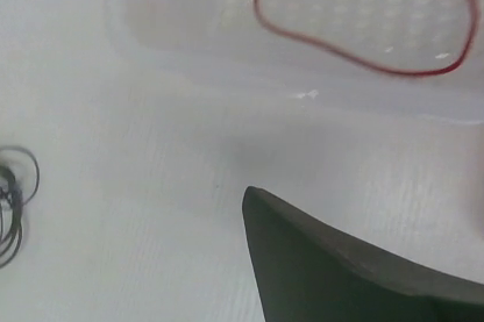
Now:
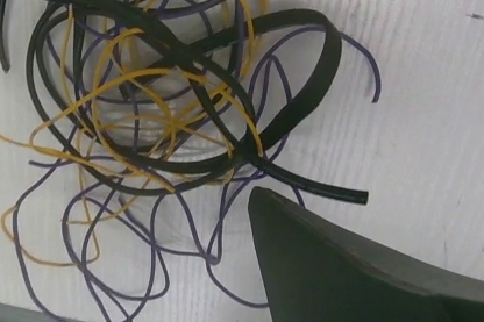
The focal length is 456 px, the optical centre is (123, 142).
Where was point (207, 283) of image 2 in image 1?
out of view
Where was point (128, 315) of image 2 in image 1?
out of view
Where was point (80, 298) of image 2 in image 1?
out of view
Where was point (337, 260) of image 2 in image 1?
on the gripper
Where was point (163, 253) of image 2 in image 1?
out of view
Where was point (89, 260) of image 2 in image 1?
out of view
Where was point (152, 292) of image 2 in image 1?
out of view
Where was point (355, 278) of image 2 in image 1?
on the gripper
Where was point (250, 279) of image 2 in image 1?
out of view
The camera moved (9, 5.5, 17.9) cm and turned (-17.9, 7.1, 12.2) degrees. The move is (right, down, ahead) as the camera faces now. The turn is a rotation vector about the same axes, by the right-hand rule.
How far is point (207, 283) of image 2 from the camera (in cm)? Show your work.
Match in image 1: out of view, so can't triangulate
Estimated depth ≈ 24.3 cm
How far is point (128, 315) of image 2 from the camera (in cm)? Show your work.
Match in image 1: out of view, so can't triangulate
Estimated depth ≈ 26.3 cm
